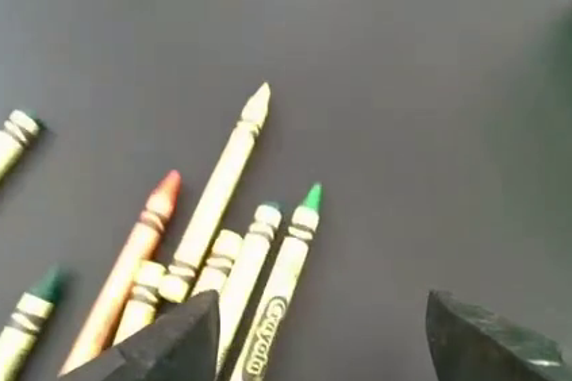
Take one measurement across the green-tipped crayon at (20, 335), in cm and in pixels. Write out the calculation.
Physical size ≈ 1.0 cm
Endpoints: (5, 327), (33, 343)
Size in the image = sqrt((33 - 5)^2 + (343 - 327)^2) = 32 px
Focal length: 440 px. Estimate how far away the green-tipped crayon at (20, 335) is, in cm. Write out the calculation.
Distance = focal length * physical size / size in the image = 440 * 1.0 / 32 = 13.8 cm
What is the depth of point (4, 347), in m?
0.137
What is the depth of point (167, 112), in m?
0.179
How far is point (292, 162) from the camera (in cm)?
16.7
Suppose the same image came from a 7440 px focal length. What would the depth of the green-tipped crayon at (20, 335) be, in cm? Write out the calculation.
Distance = focal length * physical size / size in the image = 7440 * 1.0 / 32 = 232.5 cm
